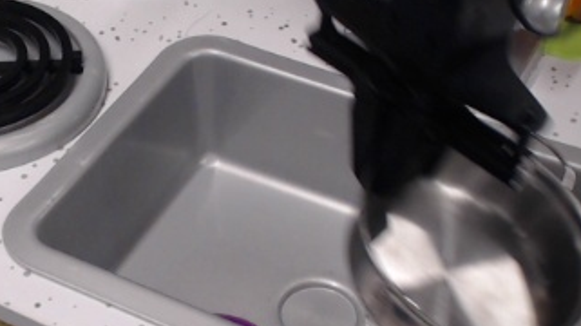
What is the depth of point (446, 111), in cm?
39.5
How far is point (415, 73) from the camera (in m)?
0.387
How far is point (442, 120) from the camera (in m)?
0.393
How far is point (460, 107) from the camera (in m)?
0.397
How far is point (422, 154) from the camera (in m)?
0.403
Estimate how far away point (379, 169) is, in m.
0.444
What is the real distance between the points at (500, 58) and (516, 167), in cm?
4.1
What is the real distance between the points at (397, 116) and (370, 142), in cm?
1.7
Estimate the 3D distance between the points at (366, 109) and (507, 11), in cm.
6.1
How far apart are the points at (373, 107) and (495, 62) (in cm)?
4.6
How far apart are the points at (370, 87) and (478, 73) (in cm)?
4.0
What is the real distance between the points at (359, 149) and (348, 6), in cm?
5.6
